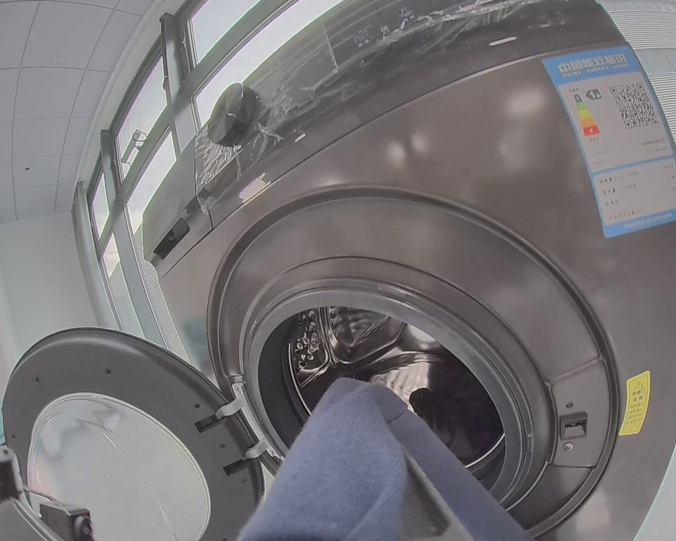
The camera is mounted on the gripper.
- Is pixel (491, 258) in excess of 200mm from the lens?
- No.
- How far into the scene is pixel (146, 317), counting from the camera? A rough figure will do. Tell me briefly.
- Close to 2186mm.
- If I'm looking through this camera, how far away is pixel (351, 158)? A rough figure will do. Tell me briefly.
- Roughly 174mm from the viewpoint.
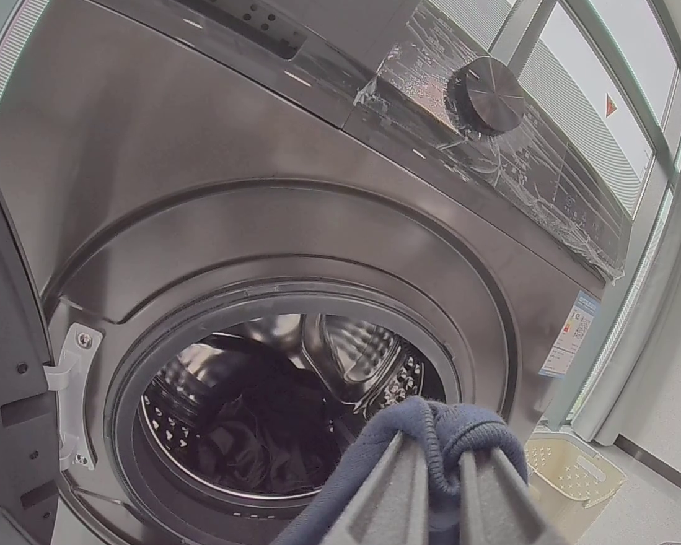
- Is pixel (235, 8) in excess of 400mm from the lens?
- No.
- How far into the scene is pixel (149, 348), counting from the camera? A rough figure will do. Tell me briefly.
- Close to 210mm.
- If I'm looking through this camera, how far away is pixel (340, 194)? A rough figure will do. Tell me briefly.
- Roughly 214mm from the viewpoint.
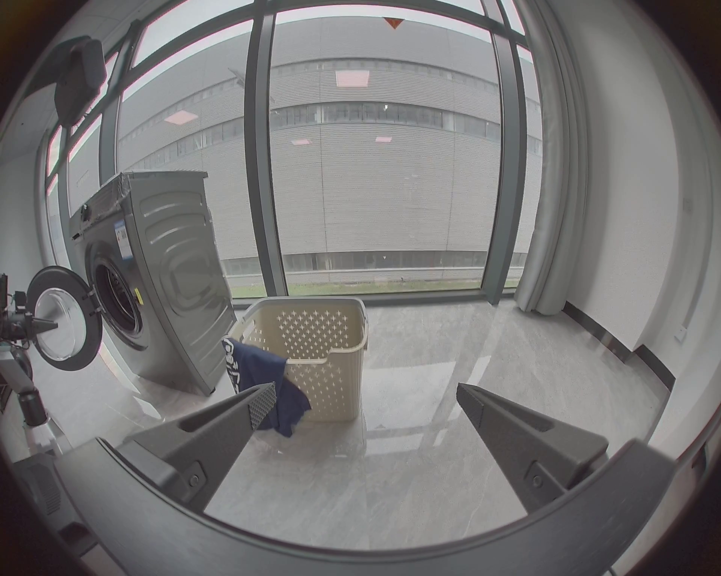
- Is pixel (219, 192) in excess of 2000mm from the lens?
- No.
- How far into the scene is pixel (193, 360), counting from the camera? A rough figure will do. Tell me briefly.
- Close to 549mm.
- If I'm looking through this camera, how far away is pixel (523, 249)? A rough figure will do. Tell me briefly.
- Roughly 1176mm from the viewpoint.
